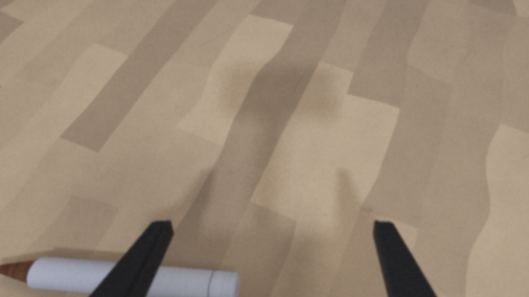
the marker located at 95,271 in-plane fingertip correction:
Left: 9 cm; down: 5 cm.
pixel 211,21 in-plane fingertip correction:
Left: 6 cm; up: 4 cm.
pixel 208,84 in-plane fingertip correction:
Left: 5 cm; up: 0 cm.
forward distance from the gripper tips along the gripper's pointing direction to the marker located at 95,271:
2 cm.
